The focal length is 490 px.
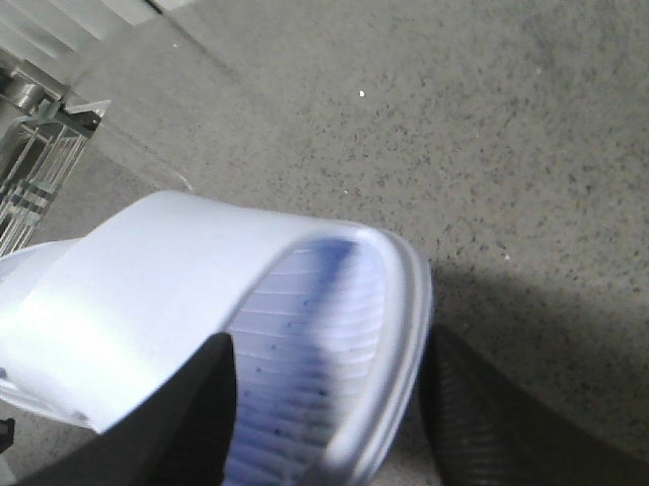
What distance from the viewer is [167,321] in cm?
14.5

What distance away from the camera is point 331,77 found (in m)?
0.45

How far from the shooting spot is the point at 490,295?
0.26m

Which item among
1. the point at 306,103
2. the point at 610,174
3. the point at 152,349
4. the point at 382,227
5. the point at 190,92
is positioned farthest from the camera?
the point at 190,92

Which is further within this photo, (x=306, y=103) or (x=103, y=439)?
(x=306, y=103)

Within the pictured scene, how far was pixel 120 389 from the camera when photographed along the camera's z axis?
141 millimetres

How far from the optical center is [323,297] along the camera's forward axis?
155mm

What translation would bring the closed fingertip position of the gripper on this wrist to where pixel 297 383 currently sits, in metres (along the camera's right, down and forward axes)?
(-0.009, 0.012, 0.026)

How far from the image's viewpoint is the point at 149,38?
32.65 inches

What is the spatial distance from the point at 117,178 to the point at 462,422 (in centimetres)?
62.9

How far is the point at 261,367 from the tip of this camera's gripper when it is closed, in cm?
4.0

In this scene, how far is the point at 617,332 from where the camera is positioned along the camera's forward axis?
0.704 feet

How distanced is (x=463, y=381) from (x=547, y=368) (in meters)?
0.16

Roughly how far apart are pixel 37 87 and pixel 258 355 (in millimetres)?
1011

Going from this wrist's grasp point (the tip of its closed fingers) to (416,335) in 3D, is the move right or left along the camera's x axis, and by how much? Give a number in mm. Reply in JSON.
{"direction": "right", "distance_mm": 20}

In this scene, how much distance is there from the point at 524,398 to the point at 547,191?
207 mm

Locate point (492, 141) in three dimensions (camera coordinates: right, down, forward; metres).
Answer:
(0.100, -0.056, 0.304)

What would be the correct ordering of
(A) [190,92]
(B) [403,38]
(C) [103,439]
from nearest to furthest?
(C) [103,439]
(B) [403,38]
(A) [190,92]

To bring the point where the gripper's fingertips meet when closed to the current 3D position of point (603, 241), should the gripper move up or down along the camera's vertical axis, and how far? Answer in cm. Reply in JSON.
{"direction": "up", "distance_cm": 2.8}

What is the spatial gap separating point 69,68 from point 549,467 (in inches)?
48.53

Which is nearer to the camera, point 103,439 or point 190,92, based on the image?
point 103,439

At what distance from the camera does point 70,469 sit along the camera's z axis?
0.07m

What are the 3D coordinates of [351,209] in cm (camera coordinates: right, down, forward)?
(1.6, -1.7, 35.0)

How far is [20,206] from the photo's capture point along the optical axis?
3.000 feet

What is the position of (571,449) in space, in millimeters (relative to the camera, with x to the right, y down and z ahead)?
(33, 29, 67)

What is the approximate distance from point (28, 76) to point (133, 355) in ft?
3.29
